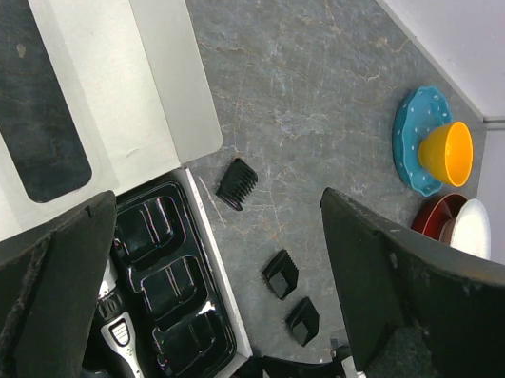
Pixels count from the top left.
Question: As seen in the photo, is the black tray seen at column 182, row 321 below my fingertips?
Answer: yes

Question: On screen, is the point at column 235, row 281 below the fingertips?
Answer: yes

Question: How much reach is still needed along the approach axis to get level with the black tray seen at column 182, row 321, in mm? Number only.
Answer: 14

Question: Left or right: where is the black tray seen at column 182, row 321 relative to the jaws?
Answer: left

